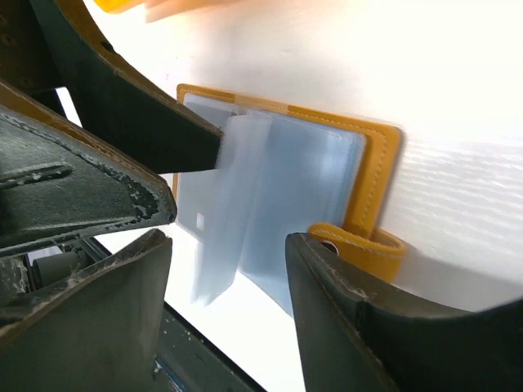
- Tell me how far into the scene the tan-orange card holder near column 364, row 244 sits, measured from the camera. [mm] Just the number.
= 141
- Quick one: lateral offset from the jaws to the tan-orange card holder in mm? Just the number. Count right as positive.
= 55
